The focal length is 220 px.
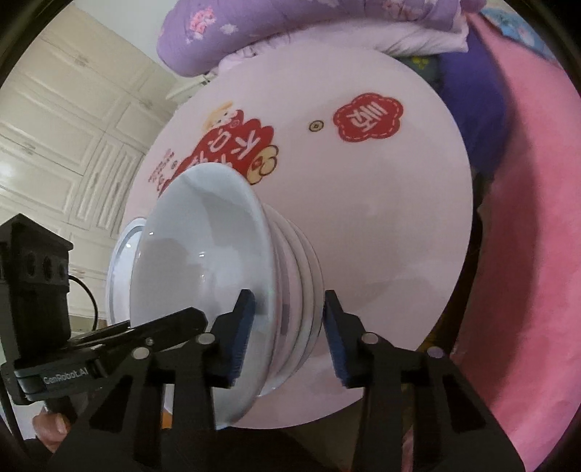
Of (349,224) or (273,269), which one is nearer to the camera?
(273,269)

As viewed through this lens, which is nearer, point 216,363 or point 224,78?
point 216,363

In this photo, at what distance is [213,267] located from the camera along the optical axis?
6.62 inches

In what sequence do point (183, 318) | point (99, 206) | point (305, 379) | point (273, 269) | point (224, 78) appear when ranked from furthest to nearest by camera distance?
point (99, 206) > point (224, 78) > point (305, 379) > point (183, 318) > point (273, 269)

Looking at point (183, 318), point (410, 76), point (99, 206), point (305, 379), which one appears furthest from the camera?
point (99, 206)

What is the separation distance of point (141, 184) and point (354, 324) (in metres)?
0.48

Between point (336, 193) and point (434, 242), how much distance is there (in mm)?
90

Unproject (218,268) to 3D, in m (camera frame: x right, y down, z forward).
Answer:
(-0.052, 0.023, 0.167)

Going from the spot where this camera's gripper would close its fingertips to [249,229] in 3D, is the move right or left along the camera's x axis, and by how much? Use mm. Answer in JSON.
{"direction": "left", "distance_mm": 25}

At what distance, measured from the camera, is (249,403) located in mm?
76

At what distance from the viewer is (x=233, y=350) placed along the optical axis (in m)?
0.07

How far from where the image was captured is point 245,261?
0.506ft

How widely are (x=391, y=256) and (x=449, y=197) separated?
0.07 m

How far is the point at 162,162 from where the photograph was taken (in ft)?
1.21

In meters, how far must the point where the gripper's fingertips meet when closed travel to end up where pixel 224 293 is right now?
0.06

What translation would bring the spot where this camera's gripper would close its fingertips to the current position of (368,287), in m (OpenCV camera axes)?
(0.059, -0.002, 0.022)

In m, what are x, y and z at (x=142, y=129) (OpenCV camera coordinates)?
(-1.235, -0.949, 1.469)

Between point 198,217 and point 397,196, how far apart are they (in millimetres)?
152

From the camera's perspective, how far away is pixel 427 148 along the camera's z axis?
0.497ft

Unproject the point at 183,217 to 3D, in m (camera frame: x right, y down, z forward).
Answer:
(-0.076, -0.016, 0.156)

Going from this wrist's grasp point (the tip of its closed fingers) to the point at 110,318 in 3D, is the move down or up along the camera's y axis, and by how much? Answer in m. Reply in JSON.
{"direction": "down", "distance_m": 0.091}

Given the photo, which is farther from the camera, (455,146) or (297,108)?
(297,108)

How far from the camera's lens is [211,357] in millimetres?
70

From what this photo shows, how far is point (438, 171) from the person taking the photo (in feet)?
0.47

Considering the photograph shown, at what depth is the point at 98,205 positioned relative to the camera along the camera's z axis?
4.382 ft

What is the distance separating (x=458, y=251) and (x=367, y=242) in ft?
0.24

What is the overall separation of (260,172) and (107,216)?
189.9 cm
